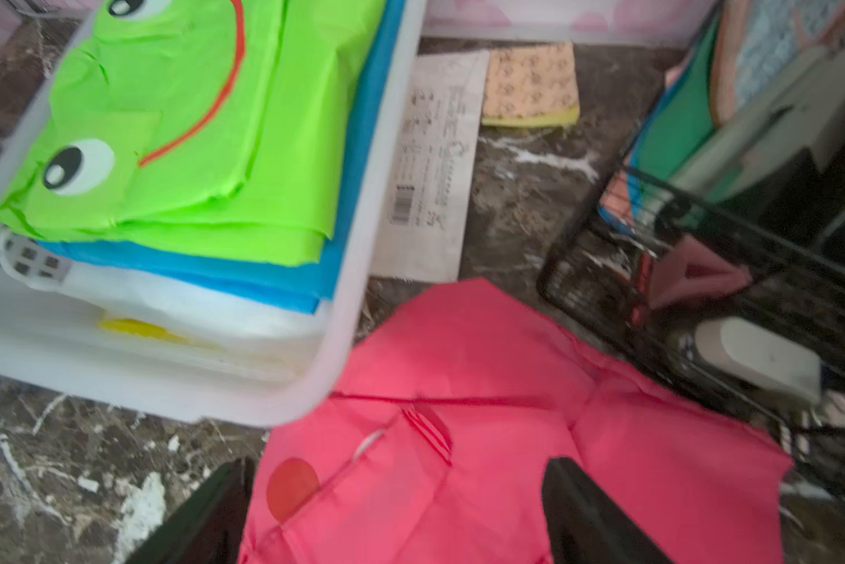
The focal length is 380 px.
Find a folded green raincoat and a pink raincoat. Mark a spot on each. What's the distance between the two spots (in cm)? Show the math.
Folded green raincoat: pixel (215, 124), depth ≈ 21.3 cm
Pink raincoat: pixel (496, 397), depth ≈ 22.5 cm
Gap across the image ≈ 21.9 cm
Depth gap = 22.5 - 21.3 = 1.2 cm
Distance = √(gap across the image² + depth gap²) = √(21.9² + 1.2²) = 21.9 cm
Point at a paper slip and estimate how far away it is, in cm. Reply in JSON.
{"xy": [431, 164], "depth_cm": 30.9}
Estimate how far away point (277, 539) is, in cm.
21.7
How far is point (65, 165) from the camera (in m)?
0.232
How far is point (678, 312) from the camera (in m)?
0.232
